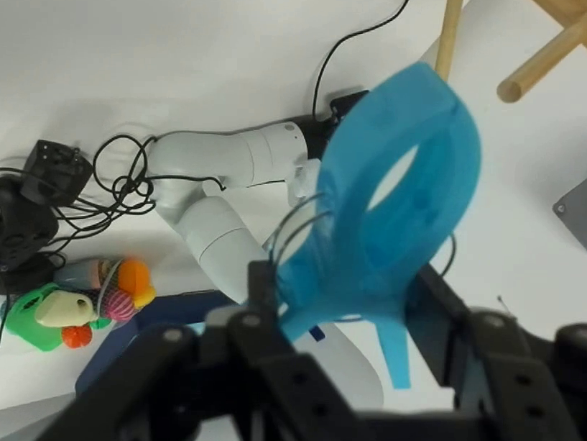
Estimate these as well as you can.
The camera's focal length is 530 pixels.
The 3D distance between the point at (x=292, y=393) and the point at (x=445, y=62) comes to 27.0 cm.
The point at (x=390, y=21) lies at roughly 68.6 cm from the camera.
From the lens, the point at (x=519, y=144) is about 68.9 cm away.
The range from the camera to the point at (x=445, y=62) is 31.7 cm.
For the point at (x=299, y=156) versus the point at (x=292, y=393), the deeper object is the point at (x=299, y=156).
The distance between the lens and the point at (x=542, y=126) is 66.3 cm.
